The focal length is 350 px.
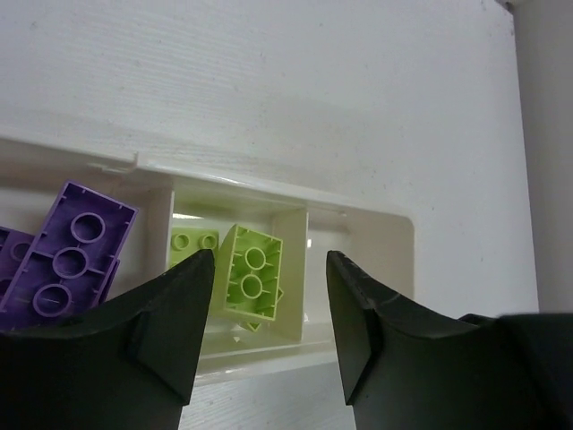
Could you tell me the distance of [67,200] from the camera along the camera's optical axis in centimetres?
14.4

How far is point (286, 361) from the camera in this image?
7.12 inches

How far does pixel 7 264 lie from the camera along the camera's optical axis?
147mm

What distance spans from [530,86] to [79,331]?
72.5 cm

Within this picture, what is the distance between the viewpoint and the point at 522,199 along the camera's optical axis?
1.759 ft

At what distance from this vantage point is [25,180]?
6.39 inches

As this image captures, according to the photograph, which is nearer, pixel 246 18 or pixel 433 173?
pixel 246 18

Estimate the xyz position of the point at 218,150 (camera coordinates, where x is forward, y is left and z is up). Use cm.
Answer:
(23.6, 4.7, 4.7)

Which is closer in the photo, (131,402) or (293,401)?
(131,402)

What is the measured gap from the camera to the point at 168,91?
0.218 m

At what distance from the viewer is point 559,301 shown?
1.834ft

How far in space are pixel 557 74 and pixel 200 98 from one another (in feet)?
2.001

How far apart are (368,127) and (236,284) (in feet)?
0.708

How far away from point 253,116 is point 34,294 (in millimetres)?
174

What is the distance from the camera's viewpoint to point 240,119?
24.8 centimetres

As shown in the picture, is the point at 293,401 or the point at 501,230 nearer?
the point at 293,401

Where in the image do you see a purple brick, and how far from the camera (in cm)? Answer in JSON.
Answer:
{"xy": [73, 253], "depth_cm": 14.6}

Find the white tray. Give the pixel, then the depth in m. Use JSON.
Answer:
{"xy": [359, 218], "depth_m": 0.256}

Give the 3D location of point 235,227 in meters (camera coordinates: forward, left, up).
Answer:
(0.189, 0.029, -0.004)
